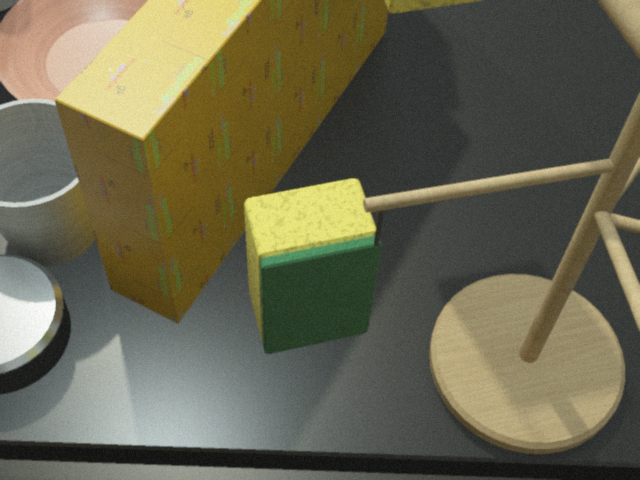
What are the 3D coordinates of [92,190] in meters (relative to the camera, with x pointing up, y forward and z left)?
(0.028, 0.520, 0.127)

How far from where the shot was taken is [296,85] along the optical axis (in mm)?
620

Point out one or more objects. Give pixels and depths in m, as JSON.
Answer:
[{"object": "box", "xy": [201, 127], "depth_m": 0.508}]

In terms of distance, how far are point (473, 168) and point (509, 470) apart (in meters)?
0.22

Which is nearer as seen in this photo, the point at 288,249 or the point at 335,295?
the point at 288,249

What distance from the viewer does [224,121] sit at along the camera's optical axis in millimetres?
534

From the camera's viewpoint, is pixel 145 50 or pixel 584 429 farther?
pixel 584 429

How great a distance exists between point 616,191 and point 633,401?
0.20 meters

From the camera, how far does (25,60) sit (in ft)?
2.35

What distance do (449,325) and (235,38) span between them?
0.23 metres

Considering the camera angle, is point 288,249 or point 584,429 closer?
point 288,249

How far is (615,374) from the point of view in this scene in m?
0.58

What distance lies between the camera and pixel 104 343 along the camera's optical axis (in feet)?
1.96

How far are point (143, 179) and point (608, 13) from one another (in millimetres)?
239

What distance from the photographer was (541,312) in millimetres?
539

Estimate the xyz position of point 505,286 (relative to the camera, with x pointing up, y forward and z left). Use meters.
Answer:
(-0.031, 0.615, -0.122)

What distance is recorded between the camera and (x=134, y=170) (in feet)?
1.57

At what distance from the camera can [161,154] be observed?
47.7 cm
